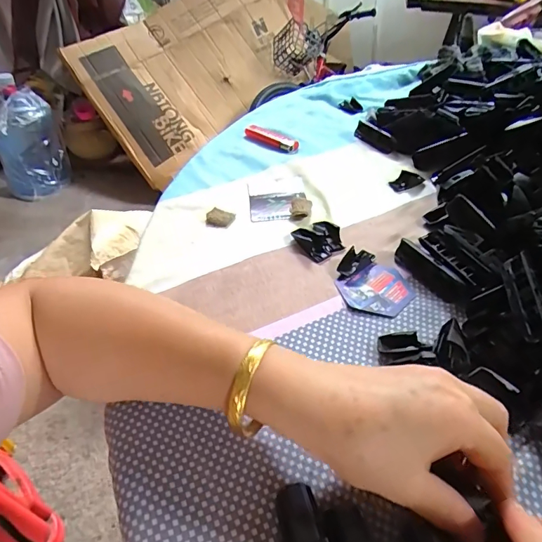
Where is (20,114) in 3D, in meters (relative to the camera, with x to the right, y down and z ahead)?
(-1.137, -0.710, 1.935)

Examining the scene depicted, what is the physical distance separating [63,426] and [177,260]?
982 millimetres

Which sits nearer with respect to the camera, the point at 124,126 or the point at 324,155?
the point at 324,155

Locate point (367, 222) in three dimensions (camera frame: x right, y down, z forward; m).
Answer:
(0.098, -0.049, 0.434)

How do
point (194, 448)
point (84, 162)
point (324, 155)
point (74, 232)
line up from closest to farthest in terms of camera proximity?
point (194, 448)
point (324, 155)
point (74, 232)
point (84, 162)

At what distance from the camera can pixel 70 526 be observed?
0.954 meters

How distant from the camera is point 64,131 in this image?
219.3 centimetres

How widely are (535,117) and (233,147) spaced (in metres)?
0.339

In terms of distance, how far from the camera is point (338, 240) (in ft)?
1.333

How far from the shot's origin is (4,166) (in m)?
2.197

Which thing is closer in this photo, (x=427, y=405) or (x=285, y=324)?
(x=427, y=405)

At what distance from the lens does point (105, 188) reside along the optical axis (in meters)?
2.528

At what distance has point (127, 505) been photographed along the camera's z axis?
236mm

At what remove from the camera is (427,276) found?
364 millimetres

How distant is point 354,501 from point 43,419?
1.154 m

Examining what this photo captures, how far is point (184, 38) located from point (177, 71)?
0.612 feet

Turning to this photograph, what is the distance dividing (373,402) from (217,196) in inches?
12.51

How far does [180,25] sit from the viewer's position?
219.2 cm

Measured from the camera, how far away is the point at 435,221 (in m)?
0.419

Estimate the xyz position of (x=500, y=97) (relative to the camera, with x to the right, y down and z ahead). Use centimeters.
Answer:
(26.3, -19.8, 48.8)

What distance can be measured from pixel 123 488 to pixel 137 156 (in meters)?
2.131

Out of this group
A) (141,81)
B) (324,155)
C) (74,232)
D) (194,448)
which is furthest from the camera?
(141,81)

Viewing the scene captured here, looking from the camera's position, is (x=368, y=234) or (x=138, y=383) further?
(x=368, y=234)
